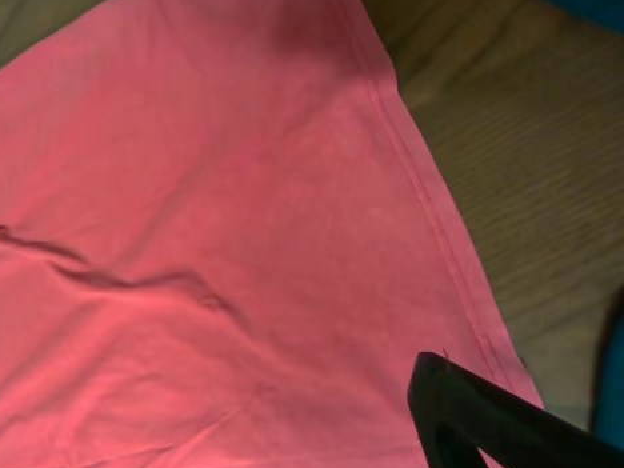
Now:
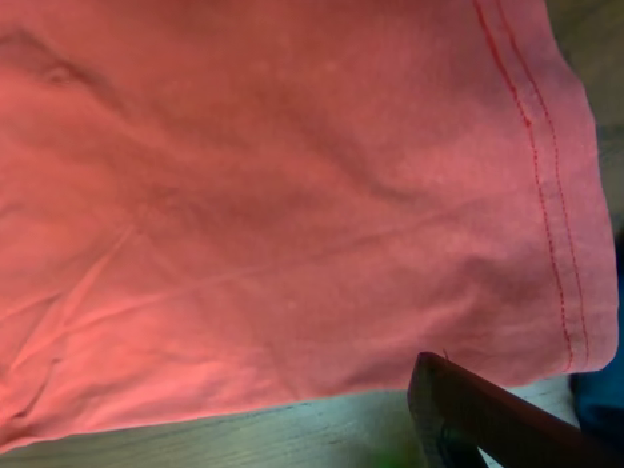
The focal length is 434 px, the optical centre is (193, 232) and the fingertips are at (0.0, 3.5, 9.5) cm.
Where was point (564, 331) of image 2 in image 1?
out of view
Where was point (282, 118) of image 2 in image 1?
[351, 358]
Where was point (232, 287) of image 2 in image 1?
[304, 465]
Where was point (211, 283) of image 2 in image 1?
[289, 459]
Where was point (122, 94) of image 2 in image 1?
[251, 322]
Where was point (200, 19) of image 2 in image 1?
[308, 291]
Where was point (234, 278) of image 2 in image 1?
[306, 458]
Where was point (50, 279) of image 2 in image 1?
[165, 433]
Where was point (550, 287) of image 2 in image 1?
out of view
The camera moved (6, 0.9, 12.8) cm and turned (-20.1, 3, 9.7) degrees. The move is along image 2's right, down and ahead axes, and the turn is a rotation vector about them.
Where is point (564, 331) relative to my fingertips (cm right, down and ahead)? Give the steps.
Match in image 1: out of view, so can't triangulate
Estimated depth ≈ 17.9 cm
Right of the camera ≈ 15.5 cm
Down from the camera ≈ 4.1 cm
From the fingertips = (right, down, depth) − fingertips = (15.5, 4.1, 17.9) − (0.0, 3.5, 9.5) = (15.5, 0.6, 8.4) cm
If I closed now, would that point be between the fingertips? no
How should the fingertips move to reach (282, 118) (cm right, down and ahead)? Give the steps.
Match in image 1: (351, 358)
Lens distortion: small
With the camera's turn undone = (351, 358) rotated by (20.1, -3, -9.7) degrees = (327, 177)
Shift in y = 177 − 118 = 59 px
Pixels from centre = 177 − 232 = -55 px
Depth = (focal length × move down − pixels from centre × move ahead) ÷ shift = (434 × 0.9 − (-55) × 12.8) ÷ 59 = (390.6 − (-704)) ÷ 59 = 1094.6 ÷ 59 = 18.6 cm
Right of the camera = (x − centre x) × depth ÷ focal length = (282 − 193) × 18.6 ÷ 434 = 3.8 cm
Down from the camera = (y − centre y) × depth ÷ focal length = (118 − 232) × 18.6 ÷ 434 = -4.9 cm
From the fingertips = (right, down, depth) − fingertips = (3.8, -4.9, 18.6) − (0.0, 3.5, 9.5) = (3.8, -8.4, 9.1) cm
If I closed now, would that point be between the fingertips? no
